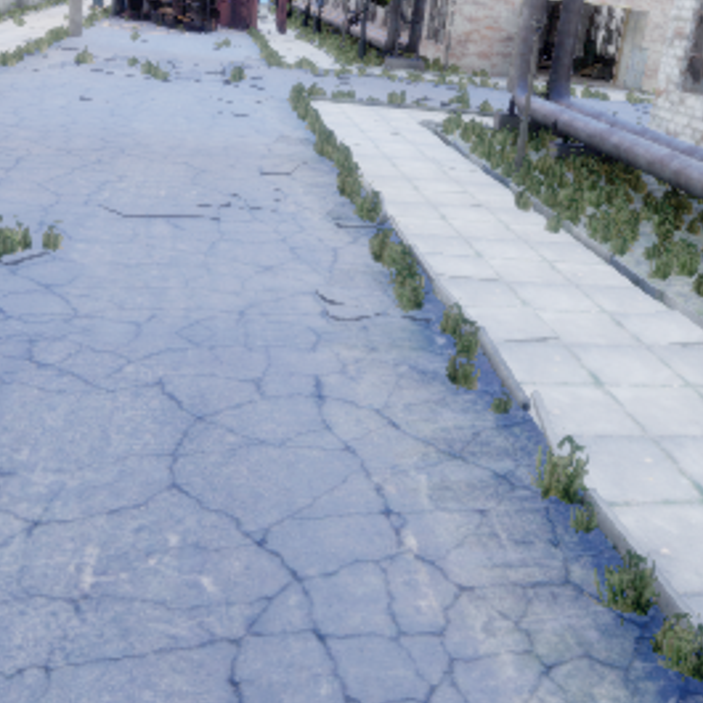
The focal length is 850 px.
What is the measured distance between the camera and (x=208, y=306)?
30.5 ft

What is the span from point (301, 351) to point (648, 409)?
3388 mm

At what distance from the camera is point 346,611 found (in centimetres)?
520

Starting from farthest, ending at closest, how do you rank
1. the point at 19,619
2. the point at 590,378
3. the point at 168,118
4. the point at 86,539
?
the point at 168,118, the point at 590,378, the point at 86,539, the point at 19,619

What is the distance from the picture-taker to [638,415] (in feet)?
26.0

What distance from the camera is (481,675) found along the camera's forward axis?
4.84 meters

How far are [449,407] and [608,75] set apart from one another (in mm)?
44275

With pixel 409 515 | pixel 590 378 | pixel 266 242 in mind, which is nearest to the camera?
pixel 409 515

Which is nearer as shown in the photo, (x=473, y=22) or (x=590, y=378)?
(x=590, y=378)

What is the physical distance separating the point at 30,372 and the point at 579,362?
17.6 ft

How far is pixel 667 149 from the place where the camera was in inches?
593

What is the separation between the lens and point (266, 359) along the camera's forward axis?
324 inches

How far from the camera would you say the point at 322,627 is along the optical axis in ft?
16.6

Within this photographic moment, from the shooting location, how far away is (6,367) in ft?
24.8

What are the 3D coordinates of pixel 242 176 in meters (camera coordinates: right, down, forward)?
(-1.92, -3.19, 15.07)

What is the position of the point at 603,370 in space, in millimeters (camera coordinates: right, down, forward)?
(2643, 160, 8797)

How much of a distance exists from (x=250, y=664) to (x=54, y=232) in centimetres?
782

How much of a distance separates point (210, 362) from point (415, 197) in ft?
25.9

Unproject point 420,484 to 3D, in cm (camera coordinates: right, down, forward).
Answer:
(54, 96, 651)

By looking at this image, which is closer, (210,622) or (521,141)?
(210,622)

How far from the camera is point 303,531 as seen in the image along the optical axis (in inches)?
230

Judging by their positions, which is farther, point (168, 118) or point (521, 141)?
point (168, 118)

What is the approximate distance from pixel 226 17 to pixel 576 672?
51627 mm
